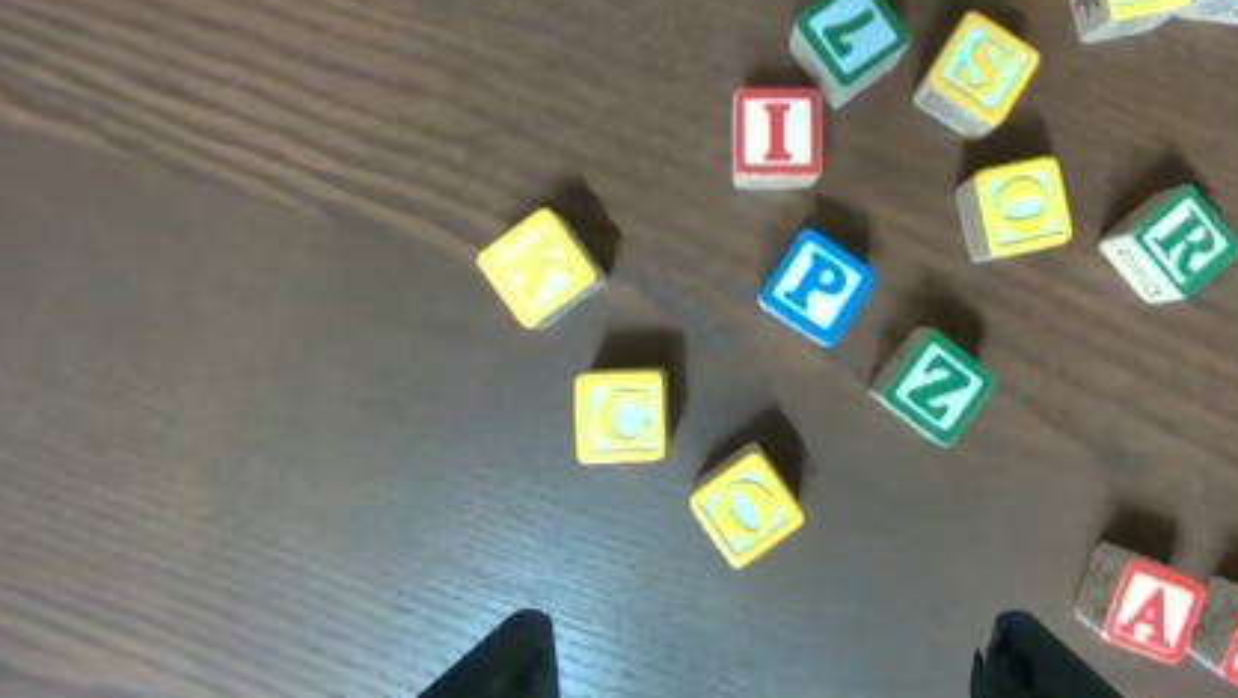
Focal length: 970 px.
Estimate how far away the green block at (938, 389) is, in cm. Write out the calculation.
Actual size: about 3.3 cm
Edges: (897, 358), (973, 415)
Apparent size = sqrt((973 - 897)^2 + (415 - 358)^2) = 95 px
Distance = focal length * actual size / apparent size = 970 * 3.3 / 95 = 33.7 cm
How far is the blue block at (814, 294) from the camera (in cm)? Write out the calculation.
Actual size: about 3.1 cm
Edges: (793, 328), (842, 251)
Apparent size = sqrt((842 - 793)^2 + (328 - 251)^2) = 91 px
Distance = focal length * actual size / apparent size = 970 * 3.1 / 91 = 33.0 cm
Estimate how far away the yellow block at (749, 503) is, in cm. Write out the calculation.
Actual size: about 3.1 cm
Edges: (707, 534), (782, 481)
Apparent size = sqrt((782 - 707)^2 + (534 - 481)^2) = 92 px
Distance = focal length * actual size / apparent size = 970 * 3.1 / 92 = 32.7 cm
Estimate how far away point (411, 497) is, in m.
0.352
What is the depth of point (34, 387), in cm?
34.8
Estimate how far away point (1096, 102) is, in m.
0.363
